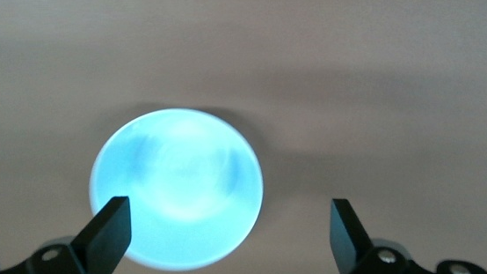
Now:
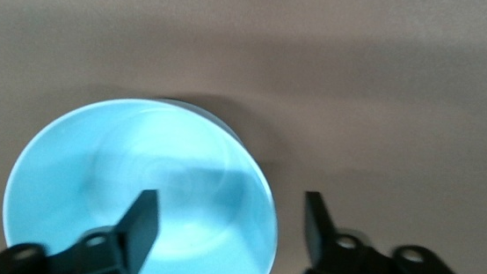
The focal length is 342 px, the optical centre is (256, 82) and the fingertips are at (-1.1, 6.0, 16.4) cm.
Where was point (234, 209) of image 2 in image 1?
[232, 184]
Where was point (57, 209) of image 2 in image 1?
[116, 183]
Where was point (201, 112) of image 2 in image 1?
[215, 118]
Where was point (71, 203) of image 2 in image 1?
[123, 183]
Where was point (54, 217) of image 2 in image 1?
[113, 190]
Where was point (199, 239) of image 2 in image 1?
[208, 206]
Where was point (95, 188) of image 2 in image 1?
[138, 170]
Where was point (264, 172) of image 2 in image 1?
[257, 157]
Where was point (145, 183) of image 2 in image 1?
[172, 167]
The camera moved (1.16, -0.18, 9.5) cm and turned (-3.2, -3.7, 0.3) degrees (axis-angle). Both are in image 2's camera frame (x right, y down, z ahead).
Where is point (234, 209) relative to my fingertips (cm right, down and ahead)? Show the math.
Match in image 1: (232, 184)
Lens distortion: small
With the camera's turn undone = (232, 184) rotated by (3.2, 3.7, -0.3) degrees = (255, 163)
Disparity in y = 163 - 209 = -46 px
Pixels from centre = 163 - 82 = 81 px
Depth = (focal length * move down - pixels from centre * move ahead) / disparity = (342 * (-0.18) - 81 * 9.5) / (-46) = (-61.56 - 769.5) / (-46) = -831.06 / (-46) = 18.1 cm
Right of the camera = (x - centre x) * depth / focal length = (234 - 256) * 18.1 / 342 = -1.2 cm
Down from the camera = (y - centre y) * depth / focal length = (209 - 82) * 18.1 / 342 = 6.7 cm
From the fingertips = (right, down, depth) - fingertips = (-1.2, 6.7, 18.1) - (-1.1, 6.0, 16.4) = (-0.1, 0.7, 1.7) cm
Between the fingers? no
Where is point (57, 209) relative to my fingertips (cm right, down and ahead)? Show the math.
Match in image 1: (116, 183)
Lens distortion: small
With the camera's turn undone = (116, 183) rotated by (3.2, 3.7, -0.3) degrees = (143, 161)
Disparity in x = 143 - 57 = 86 px
Pixels from centre = 143 - 256 = -113 px
Depth = (focal length * move right - pixels from centre * move ahead) / disparity = (342 * 1.16 - (-113) * 9.5) / 86 = (396.72 - (-1073.5)) / 86 = 1470.22 / 86 = 17.1 cm
Right of the camera ~ -10.1 cm
Down from the camera ~ 6.4 cm
From the fingertips = (right, down, depth) - fingertips = (-10.1, 6.4, 17.1) - (-1.1, 6.0, 16.4) = (-9.0, 0.4, 0.7) cm
Between the fingers? no
